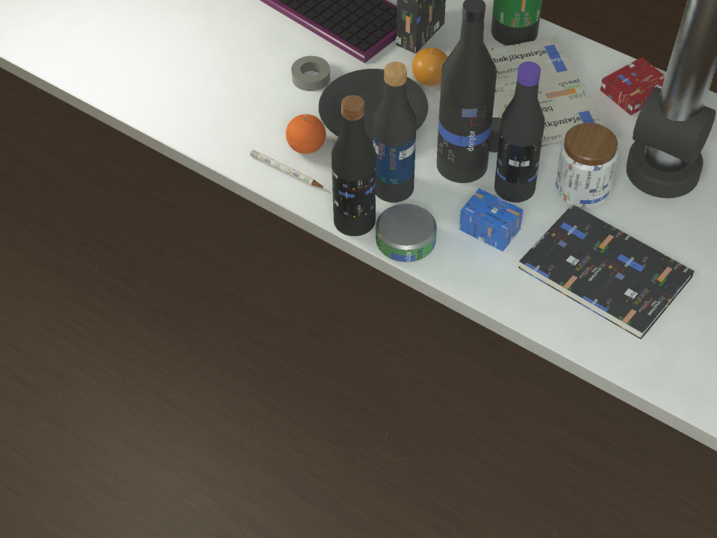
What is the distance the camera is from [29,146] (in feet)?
9.335

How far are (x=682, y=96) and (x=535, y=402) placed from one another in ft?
2.590

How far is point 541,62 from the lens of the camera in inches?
82.26

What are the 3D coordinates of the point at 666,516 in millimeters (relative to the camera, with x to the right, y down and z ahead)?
(529, 425, 2276)

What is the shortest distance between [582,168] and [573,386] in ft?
2.311

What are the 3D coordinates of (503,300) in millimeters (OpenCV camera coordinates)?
(197, 42, 1806)

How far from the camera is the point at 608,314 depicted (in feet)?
5.831

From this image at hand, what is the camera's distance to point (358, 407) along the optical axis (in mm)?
2421

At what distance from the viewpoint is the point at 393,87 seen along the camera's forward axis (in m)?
1.765

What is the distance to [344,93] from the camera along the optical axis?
2049 millimetres

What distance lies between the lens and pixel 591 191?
1.876 m

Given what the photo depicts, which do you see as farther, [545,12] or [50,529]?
[545,12]

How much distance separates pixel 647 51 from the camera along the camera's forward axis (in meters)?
3.018

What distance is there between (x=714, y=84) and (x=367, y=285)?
37.72 inches

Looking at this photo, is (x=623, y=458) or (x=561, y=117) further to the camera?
(x=623, y=458)

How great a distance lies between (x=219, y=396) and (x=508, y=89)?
0.805 metres

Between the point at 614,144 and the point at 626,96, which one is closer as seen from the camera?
the point at 614,144

